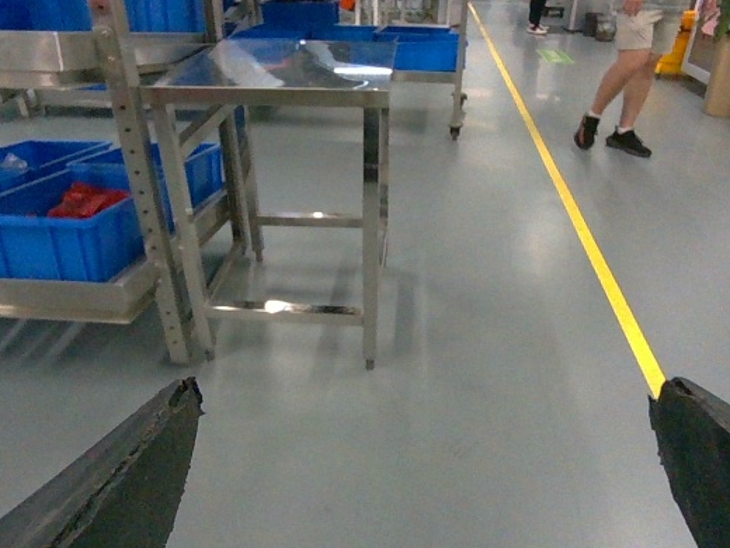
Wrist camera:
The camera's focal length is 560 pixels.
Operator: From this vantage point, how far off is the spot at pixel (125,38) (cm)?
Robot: 114.7
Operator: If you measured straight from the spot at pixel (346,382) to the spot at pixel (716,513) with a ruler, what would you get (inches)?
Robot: 58.9
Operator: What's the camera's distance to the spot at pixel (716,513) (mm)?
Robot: 85
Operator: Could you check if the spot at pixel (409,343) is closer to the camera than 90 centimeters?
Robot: No.
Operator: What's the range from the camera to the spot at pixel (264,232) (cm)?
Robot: 234.3
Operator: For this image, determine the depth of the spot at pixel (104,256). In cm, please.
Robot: 132.8
